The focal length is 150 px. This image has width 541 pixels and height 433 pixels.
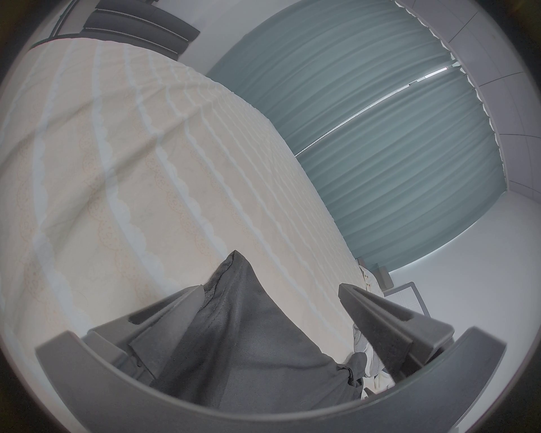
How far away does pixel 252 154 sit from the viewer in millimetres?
386

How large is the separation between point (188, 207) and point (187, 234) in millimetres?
35

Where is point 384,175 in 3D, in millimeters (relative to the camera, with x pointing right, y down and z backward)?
(1072, -376, -1118)

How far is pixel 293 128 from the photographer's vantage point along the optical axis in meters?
1.28

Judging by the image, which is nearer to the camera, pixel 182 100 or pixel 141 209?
pixel 141 209

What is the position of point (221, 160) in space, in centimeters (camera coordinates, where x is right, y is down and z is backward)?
(-8.9, -10.4, -25.5)

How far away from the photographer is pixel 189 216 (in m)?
0.15

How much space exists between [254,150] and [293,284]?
0.37 metres

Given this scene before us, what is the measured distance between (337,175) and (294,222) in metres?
1.14

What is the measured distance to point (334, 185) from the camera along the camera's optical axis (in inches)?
52.41

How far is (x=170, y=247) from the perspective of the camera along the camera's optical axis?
0.401 feet

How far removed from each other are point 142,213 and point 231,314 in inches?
5.20

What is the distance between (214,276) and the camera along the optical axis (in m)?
0.14

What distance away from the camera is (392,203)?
1.17 meters

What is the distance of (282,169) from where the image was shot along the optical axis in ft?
1.87

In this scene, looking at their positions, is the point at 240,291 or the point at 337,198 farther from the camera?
the point at 337,198

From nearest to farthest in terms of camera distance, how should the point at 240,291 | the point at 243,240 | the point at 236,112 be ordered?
the point at 240,291, the point at 243,240, the point at 236,112

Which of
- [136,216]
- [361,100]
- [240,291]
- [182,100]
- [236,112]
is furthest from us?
[361,100]

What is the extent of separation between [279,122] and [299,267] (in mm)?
1447

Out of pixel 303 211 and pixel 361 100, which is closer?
pixel 303 211

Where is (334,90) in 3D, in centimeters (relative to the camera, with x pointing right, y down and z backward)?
(60.0, -115.5, -102.1)

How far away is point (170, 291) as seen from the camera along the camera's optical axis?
10.3cm

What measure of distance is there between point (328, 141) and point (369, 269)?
4.910 feet
